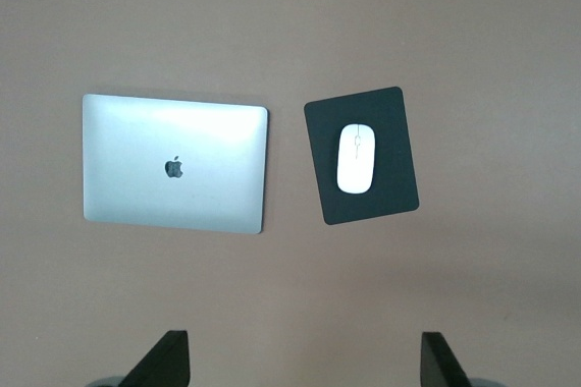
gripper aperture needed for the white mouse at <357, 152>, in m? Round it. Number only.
0.06
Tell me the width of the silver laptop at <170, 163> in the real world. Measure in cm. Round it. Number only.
21
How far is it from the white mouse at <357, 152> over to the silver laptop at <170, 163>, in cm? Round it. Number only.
31
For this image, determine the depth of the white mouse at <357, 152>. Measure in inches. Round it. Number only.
25
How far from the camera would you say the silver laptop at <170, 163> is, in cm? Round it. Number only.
65
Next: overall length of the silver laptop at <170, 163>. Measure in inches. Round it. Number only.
12
